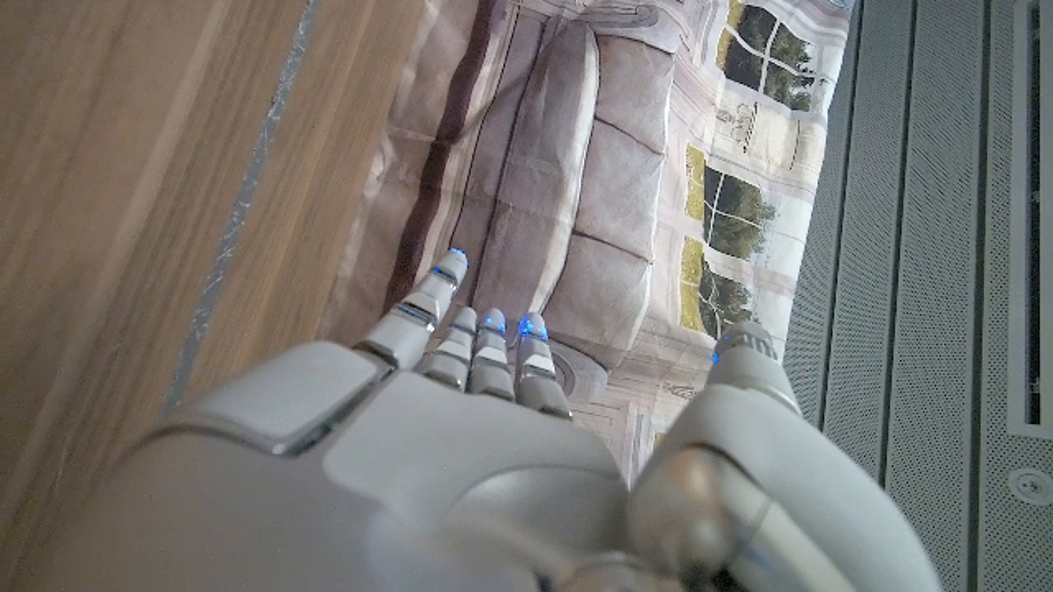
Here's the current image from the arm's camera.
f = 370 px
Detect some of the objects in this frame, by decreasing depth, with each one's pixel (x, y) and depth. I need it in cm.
grey perforated metal panel: [805, 364]; 135.0 cm
grey perforated metal panel: [854, 416]; 118.3 cm
grey perforated metal panel: [932, 393]; 103.5 cm
printed fabric backdrop: [640, 178]; 61.4 cm

